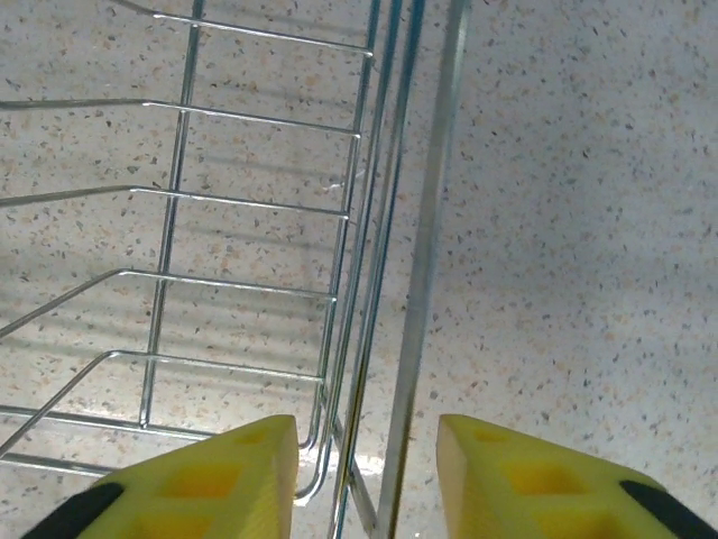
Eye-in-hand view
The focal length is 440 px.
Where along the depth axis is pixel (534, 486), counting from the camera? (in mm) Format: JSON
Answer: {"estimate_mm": 72}
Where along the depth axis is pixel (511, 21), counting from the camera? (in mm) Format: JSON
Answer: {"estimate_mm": 184}
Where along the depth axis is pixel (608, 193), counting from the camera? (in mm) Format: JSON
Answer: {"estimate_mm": 188}
